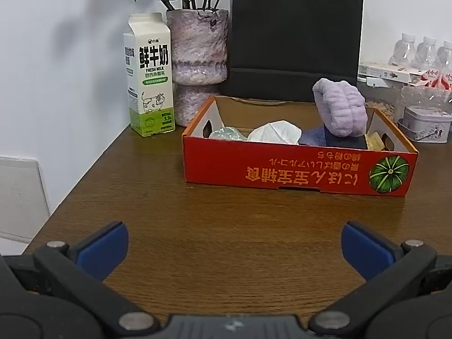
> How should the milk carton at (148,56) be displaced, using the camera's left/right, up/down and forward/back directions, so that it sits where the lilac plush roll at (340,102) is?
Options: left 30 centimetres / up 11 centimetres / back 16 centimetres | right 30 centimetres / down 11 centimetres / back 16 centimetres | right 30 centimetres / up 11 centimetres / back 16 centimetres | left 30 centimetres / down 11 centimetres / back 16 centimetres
right 30 centimetres / down 11 centimetres / back 16 centimetres
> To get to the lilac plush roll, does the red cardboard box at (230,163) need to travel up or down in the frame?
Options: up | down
up
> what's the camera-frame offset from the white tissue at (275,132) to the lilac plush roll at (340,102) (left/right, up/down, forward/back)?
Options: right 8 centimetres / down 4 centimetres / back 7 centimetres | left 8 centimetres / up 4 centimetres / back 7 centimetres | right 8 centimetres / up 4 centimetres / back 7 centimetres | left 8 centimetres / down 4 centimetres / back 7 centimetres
right 8 centimetres / up 4 centimetres / back 7 centimetres
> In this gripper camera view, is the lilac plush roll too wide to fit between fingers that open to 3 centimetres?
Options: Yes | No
Yes
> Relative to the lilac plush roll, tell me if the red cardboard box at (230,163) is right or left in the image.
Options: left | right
left
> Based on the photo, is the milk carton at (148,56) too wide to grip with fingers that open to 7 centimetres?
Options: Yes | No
Yes
